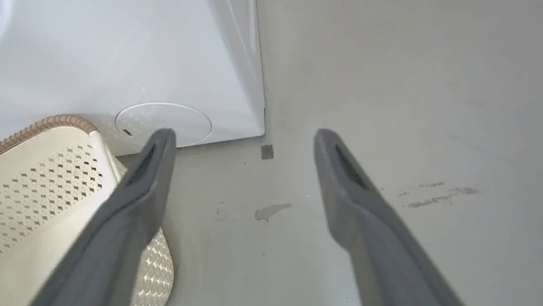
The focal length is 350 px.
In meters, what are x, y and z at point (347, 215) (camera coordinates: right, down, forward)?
(0.018, 0.015, 0.088)

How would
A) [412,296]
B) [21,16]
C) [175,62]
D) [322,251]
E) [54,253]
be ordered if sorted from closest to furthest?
1. [412,296]
2. [21,16]
3. [175,62]
4. [322,251]
5. [54,253]

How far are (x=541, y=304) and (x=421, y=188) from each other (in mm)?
148

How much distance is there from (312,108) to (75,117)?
30.1 cm

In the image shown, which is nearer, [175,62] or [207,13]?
[207,13]

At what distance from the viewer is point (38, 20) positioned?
0.243 metres

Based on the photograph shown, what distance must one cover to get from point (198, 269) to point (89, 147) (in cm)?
19.5

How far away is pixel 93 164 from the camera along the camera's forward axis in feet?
1.418

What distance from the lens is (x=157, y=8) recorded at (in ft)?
0.808

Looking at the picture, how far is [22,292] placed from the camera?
434mm

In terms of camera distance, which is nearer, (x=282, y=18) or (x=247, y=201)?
(x=247, y=201)

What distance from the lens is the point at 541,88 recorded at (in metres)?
0.450

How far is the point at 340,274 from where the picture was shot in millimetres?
401

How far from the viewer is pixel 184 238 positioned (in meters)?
0.442

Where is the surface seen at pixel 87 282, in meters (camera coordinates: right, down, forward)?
(-0.033, 0.023, 0.061)

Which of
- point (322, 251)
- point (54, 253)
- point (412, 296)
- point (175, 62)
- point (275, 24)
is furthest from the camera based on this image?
point (275, 24)

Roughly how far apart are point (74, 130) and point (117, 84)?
0.302ft

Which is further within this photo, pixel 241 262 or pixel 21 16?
pixel 241 262

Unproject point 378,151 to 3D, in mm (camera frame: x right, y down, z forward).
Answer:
(130, -3, 452)

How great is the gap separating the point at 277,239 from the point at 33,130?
0.301 m

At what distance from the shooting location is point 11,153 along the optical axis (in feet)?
1.194

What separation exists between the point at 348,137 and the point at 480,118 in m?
0.157

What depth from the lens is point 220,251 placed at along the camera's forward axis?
0.430 meters
